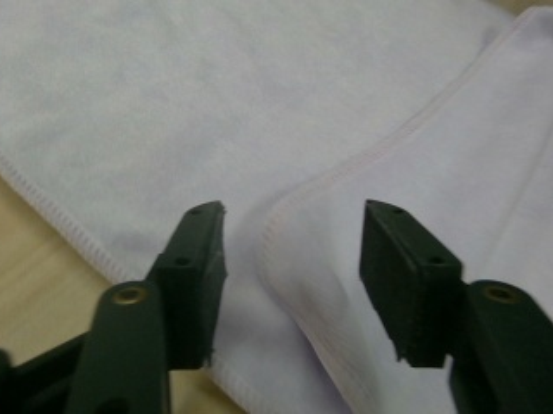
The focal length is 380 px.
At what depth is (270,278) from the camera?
5.28 inches

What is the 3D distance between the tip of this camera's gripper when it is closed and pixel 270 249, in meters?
0.03

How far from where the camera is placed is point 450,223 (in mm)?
188

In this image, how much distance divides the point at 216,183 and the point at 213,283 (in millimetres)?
86

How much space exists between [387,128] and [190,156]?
11.8 centimetres

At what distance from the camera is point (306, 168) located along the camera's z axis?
0.19 m

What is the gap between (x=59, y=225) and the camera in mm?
134

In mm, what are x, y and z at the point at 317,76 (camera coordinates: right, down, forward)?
(24, -79, 228)

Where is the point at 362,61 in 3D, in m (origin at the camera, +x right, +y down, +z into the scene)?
(0.056, -0.096, 0.249)

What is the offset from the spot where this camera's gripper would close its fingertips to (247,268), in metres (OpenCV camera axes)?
(-0.015, 0.016, 0.029)

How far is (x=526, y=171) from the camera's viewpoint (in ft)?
0.75

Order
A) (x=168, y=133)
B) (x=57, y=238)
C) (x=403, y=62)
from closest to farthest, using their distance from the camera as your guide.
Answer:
(x=57, y=238) < (x=168, y=133) < (x=403, y=62)

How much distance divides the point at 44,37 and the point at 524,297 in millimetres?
231

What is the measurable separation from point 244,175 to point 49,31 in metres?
0.13

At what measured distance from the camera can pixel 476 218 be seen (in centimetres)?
19.6

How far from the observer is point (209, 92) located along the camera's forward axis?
193mm

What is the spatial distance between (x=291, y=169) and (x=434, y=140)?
0.315 feet

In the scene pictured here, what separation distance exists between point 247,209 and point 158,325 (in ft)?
0.34

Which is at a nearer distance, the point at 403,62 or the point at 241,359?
the point at 241,359

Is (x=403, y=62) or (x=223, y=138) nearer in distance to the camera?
(x=223, y=138)

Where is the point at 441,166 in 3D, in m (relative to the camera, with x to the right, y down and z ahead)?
(0.091, -0.022, 0.211)

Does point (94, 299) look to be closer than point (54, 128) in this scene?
Yes

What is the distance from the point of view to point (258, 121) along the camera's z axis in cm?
19.3

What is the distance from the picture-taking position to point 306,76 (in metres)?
0.23

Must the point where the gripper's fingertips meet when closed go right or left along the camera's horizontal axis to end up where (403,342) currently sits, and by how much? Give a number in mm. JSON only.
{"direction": "right", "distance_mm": 23}

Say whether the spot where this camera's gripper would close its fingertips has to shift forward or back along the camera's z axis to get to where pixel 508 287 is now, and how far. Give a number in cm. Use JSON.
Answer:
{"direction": "back", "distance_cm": 4.2}

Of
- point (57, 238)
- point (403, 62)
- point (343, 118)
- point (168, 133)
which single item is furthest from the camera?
point (403, 62)
